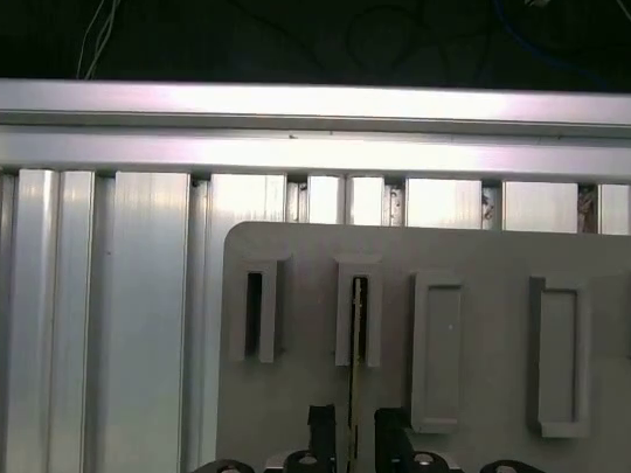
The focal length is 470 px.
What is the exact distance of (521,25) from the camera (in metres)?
1.025

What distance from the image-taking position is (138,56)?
3.424 feet

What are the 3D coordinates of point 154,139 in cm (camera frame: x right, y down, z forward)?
(-6.7, -4.0, 19.3)

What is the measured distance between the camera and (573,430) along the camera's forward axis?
16.3cm

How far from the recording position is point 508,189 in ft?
0.617

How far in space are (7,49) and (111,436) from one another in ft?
3.868

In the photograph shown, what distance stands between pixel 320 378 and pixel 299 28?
3.289 feet

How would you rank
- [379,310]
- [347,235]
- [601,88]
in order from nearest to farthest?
[379,310] → [347,235] → [601,88]

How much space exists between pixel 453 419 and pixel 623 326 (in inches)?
3.03

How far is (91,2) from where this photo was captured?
1.058m

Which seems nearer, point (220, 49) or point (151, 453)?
point (151, 453)

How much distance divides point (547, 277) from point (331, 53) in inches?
37.81

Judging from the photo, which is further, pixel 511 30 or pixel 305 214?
pixel 511 30

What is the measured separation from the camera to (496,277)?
6.99 inches

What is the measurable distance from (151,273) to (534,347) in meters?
0.153

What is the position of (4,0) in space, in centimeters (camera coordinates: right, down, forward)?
(-70.9, -53.8, 106.8)

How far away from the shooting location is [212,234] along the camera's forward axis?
190mm

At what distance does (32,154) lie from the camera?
19.3cm

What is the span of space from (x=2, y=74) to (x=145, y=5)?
14.10 inches

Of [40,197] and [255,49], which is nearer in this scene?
[40,197]

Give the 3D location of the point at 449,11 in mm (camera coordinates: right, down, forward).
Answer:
(299, -503, 1030)

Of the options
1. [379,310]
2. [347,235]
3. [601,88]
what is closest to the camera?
[379,310]

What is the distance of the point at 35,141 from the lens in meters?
0.194
